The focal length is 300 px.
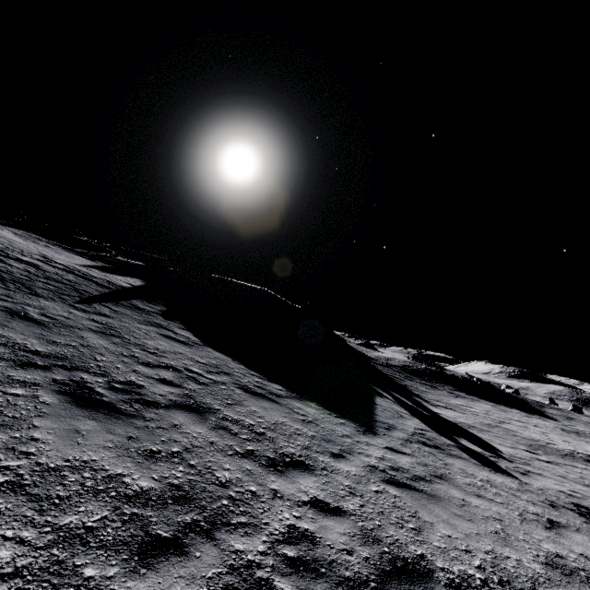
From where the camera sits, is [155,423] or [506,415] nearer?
[155,423]

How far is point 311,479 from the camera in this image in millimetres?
4824

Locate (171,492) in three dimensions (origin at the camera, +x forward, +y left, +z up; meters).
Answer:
(3.43, 1.44, -2.30)

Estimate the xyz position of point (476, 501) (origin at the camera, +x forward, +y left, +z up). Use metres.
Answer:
(6.07, -3.73, -4.26)

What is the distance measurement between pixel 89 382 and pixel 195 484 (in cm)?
298

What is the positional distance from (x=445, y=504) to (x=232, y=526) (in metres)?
4.38

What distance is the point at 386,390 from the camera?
17.6 metres

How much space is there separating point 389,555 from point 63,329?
319 inches

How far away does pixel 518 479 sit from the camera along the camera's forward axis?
8500 mm

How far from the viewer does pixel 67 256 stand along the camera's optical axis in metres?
21.7

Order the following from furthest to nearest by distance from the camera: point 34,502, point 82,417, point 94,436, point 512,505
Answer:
point 512,505 → point 82,417 → point 94,436 → point 34,502

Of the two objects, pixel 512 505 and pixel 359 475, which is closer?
pixel 359 475

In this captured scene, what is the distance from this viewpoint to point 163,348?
8.84 metres

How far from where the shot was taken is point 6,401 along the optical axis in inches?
154

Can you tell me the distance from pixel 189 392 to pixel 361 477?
3.91 m

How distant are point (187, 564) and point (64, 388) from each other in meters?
3.56

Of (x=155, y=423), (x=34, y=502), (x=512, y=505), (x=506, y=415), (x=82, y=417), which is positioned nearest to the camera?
(x=34, y=502)

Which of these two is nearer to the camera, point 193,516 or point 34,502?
point 34,502

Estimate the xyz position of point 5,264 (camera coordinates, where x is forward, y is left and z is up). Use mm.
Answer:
(11602, 11402, 1215)

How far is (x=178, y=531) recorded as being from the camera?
2.97 m

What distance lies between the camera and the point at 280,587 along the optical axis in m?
2.74

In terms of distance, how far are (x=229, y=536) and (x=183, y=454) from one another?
1.43 meters

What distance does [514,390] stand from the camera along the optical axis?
7262cm
